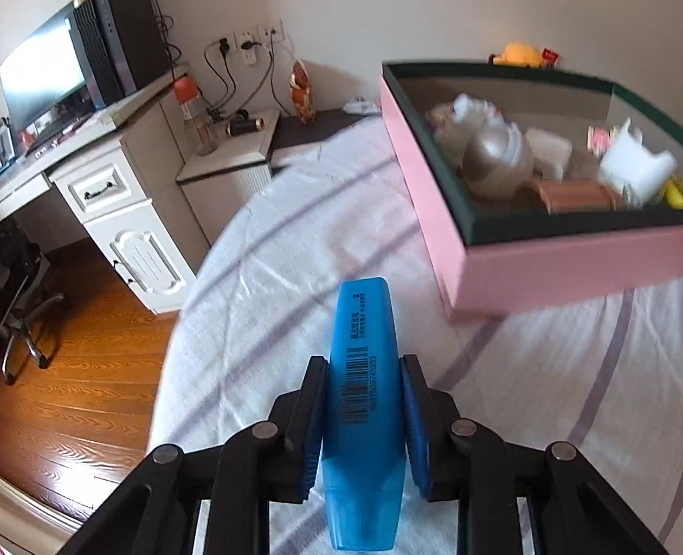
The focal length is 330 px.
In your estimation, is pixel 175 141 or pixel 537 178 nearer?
pixel 537 178

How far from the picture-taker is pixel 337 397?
0.099 m

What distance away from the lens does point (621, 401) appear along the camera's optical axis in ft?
0.330

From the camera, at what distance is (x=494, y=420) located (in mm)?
111

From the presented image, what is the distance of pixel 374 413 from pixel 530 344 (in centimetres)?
8.4

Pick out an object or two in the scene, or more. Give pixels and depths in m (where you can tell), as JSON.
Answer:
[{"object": "monitor", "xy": [48, 75]}, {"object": "blue highlighter", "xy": [362, 411], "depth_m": 0.093}, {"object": "pink box", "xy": [584, 265], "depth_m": 0.119}]

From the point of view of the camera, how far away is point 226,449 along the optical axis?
0.215 ft

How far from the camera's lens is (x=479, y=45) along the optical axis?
0.958 metres

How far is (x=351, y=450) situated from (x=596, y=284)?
0.456 ft

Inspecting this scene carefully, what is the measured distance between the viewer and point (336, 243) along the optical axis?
18.7cm

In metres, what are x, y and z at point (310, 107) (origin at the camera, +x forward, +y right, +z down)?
(1.060, -0.115, -0.593)

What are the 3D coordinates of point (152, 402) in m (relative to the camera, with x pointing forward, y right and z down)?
(0.915, -0.625, 0.407)

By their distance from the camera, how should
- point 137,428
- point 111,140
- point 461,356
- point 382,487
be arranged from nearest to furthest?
1. point 382,487
2. point 461,356
3. point 111,140
4. point 137,428

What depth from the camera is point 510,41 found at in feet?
3.044

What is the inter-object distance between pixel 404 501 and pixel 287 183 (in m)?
0.214

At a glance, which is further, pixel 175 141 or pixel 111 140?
pixel 175 141

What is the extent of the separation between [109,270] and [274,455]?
175.2 centimetres

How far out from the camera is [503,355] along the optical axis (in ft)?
0.425
